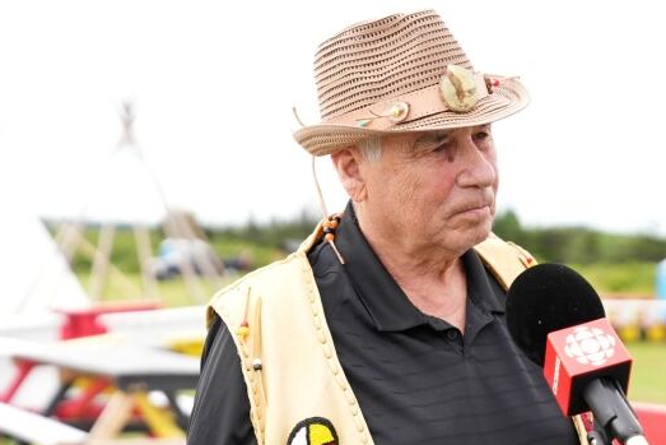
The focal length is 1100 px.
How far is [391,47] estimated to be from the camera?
2.08 meters

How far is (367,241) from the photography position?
216 cm

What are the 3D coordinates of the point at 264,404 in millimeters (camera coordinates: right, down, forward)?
(-117, 309, 1880)

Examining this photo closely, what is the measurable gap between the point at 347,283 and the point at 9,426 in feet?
18.0

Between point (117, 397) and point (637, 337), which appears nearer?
point (117, 397)

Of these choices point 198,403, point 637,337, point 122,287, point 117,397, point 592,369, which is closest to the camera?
point 592,369

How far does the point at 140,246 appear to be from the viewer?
13.1 metres

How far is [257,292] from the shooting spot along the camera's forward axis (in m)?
2.03

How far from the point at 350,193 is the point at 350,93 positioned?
206mm

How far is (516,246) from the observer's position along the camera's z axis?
2406mm

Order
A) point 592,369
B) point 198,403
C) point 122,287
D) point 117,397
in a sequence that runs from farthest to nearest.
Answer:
point 122,287, point 117,397, point 198,403, point 592,369

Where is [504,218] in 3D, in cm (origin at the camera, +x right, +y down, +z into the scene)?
(348, -8, 2223)

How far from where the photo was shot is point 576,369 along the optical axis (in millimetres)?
1636

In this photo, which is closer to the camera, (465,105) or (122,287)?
(465,105)

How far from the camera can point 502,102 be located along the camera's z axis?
2.11 meters

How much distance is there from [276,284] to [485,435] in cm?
47

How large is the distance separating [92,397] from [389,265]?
613 cm

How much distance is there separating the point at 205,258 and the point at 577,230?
45.6ft

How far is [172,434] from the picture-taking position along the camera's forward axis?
7.29 m

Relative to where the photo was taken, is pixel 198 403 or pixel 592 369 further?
pixel 198 403

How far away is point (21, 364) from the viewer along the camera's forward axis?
799 centimetres

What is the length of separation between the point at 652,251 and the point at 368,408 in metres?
25.6

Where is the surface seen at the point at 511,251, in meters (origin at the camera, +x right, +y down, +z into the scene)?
(0.38, 0.06, 2.37)
